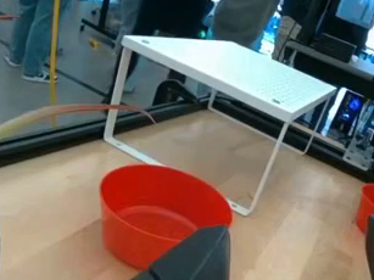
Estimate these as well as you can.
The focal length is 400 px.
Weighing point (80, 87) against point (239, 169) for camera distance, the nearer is point (239, 169).
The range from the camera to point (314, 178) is 0.621 metres.
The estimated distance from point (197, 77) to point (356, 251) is 0.280 metres.
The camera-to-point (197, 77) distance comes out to 0.441 metres.
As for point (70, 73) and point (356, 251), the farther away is point (70, 73).
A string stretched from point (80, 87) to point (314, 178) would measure 2.495 metres.
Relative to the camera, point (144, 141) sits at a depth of 0.563 metres.
